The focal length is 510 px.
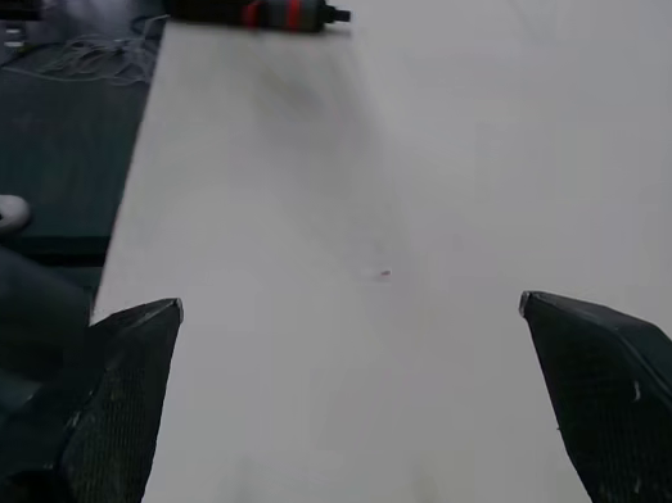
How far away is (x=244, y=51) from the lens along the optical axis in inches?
18.04

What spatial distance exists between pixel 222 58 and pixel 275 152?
133mm

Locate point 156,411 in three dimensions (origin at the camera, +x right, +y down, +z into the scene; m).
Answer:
(-0.031, 0.028, 0.085)

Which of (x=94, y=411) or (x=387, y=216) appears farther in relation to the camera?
(x=387, y=216)

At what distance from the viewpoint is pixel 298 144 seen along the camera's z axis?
1.268ft

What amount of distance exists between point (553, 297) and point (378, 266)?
0.224m

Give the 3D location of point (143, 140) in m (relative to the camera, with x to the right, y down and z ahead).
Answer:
(-0.141, -0.081, 0.359)

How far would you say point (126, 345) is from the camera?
7.3 cm

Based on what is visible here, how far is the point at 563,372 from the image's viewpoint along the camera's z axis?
0.090 meters

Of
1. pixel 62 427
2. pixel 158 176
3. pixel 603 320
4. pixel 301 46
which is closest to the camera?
pixel 62 427

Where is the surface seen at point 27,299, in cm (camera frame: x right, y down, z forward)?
(-27.7, 4.3, 43.0)

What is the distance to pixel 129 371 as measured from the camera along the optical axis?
0.238ft

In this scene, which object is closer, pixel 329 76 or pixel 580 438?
pixel 580 438

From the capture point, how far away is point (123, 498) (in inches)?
2.72

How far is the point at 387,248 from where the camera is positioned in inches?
13.17

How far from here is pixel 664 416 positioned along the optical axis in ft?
0.216

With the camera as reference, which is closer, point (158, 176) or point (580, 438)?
point (580, 438)

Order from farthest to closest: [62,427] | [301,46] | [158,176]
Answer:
[301,46]
[158,176]
[62,427]

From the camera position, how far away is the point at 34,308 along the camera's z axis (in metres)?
0.436

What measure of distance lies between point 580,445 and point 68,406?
0.078 meters

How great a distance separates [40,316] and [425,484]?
0.378 meters

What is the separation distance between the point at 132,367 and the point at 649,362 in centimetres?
7.4

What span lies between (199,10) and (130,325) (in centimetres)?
47.4
